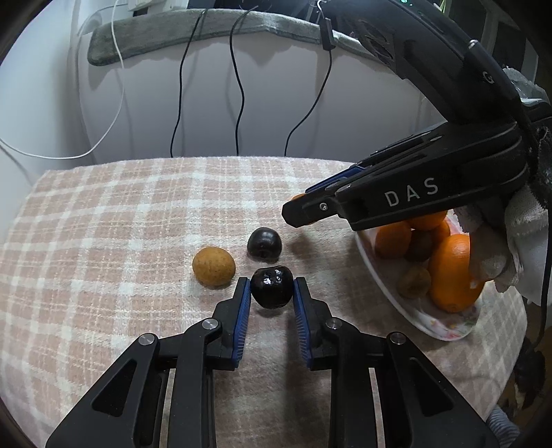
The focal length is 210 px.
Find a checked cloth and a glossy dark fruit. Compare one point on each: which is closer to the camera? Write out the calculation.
Checked cloth: pixel (104, 221), depth: about 14.3 cm
Glossy dark fruit: pixel (272, 287), depth: about 11.2 cm
Compare the depths: 11.2 < 14.3
Closer: glossy dark fruit
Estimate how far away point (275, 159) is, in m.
0.25
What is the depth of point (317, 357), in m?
0.07
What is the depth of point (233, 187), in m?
0.20
